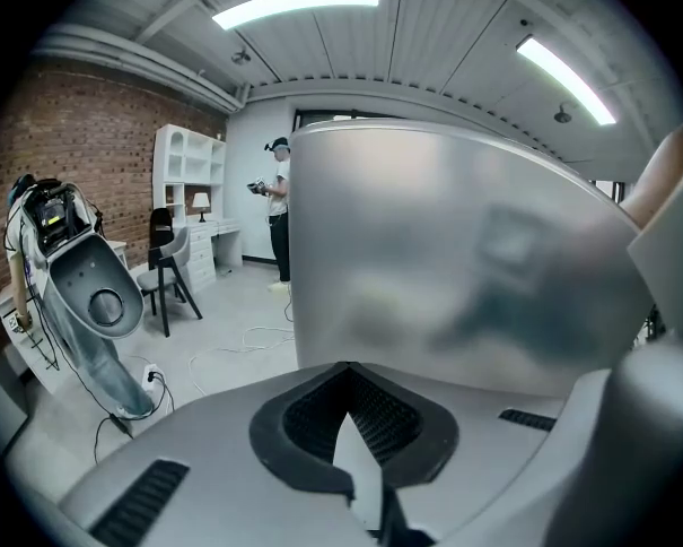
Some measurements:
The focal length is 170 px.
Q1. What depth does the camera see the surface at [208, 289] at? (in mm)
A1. It's about 1734mm away.

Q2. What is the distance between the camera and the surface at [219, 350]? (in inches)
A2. 40.2in or so.

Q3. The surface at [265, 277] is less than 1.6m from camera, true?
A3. No.

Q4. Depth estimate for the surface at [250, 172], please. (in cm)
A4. Somewhere near 224.7cm.

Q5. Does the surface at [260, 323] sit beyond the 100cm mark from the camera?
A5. Yes.

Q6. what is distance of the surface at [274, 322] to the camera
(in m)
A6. Looks like 1.425m.

